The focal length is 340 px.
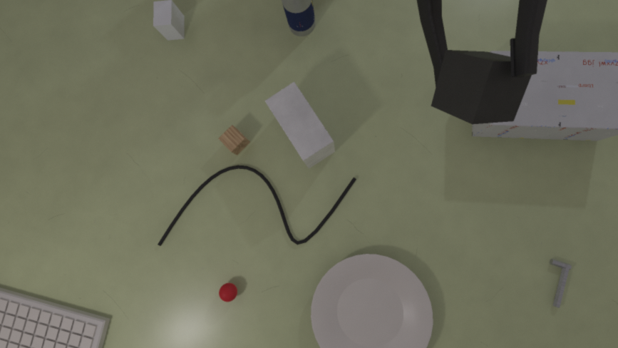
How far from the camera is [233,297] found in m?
0.484

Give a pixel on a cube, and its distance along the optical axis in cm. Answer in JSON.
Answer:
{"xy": [234, 140], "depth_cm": 50.3}

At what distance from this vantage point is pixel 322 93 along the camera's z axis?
0.529 meters

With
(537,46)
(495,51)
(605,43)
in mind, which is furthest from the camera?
(605,43)

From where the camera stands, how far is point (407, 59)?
0.521 meters

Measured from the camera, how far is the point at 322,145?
0.441 metres

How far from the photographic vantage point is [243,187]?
0.523 metres

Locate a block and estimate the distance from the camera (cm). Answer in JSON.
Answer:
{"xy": [478, 87], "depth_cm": 19.9}

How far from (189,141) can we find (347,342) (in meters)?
0.387

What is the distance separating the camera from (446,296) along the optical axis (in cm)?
47.4

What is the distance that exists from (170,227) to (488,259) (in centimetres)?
47.3

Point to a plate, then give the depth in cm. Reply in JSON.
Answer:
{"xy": [371, 309], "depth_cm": 47.8}

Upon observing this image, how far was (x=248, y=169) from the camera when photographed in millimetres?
520

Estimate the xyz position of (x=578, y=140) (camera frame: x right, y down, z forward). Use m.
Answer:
(0.388, -0.048, 0.482)

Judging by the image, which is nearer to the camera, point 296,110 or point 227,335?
point 296,110

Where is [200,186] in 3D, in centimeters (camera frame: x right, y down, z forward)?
(-16.9, 1.9, 52.4)

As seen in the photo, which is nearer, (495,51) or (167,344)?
(495,51)

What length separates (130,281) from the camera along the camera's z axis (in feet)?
1.716

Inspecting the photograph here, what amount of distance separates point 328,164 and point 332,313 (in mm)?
217

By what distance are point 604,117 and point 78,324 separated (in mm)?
781
